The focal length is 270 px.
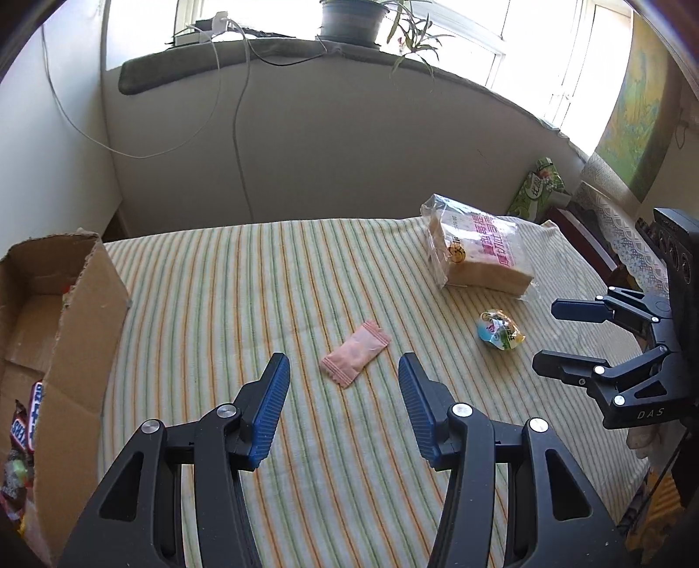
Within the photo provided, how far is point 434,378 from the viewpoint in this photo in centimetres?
16.7

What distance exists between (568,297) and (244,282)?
0.363m

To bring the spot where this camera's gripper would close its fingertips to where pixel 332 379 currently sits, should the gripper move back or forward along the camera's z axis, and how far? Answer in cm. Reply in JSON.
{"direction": "forward", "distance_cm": 2.6}

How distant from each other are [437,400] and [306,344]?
0.104 metres

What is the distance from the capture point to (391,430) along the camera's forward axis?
0.141 meters

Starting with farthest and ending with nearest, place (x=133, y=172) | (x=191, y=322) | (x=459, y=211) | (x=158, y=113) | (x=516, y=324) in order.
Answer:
1. (x=133, y=172)
2. (x=158, y=113)
3. (x=459, y=211)
4. (x=516, y=324)
5. (x=191, y=322)

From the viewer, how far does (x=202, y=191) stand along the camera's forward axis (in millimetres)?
492

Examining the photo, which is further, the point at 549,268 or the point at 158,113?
the point at 158,113

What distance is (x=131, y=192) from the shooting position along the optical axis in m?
0.431

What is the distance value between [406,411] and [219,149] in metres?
0.536

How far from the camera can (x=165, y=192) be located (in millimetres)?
465

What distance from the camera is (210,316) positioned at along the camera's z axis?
0.168 meters

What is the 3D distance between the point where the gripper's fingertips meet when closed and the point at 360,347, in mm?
40

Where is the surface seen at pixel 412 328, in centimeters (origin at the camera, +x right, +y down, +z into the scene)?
(4.9, 2.8, 19.1)

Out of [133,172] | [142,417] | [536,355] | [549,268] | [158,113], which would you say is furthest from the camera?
[133,172]

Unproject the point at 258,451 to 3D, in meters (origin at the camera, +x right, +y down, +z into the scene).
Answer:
(-0.026, 0.049, 0.068)

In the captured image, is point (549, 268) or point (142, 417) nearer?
point (142, 417)

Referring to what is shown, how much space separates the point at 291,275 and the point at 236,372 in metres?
0.086

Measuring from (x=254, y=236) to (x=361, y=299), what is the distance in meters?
0.110

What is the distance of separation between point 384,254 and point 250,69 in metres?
0.428

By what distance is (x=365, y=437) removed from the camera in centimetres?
13.6

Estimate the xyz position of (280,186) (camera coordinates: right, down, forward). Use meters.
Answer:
(-0.139, -0.224, 0.541)

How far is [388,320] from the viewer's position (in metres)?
0.192

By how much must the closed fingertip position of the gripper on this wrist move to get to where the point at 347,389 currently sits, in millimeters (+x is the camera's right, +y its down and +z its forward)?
(2, 24, 23)

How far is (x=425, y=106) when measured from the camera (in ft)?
1.579

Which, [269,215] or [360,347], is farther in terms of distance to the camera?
[269,215]

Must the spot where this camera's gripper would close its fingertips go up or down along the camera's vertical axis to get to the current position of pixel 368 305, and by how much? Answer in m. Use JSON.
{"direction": "up", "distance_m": 0.024}
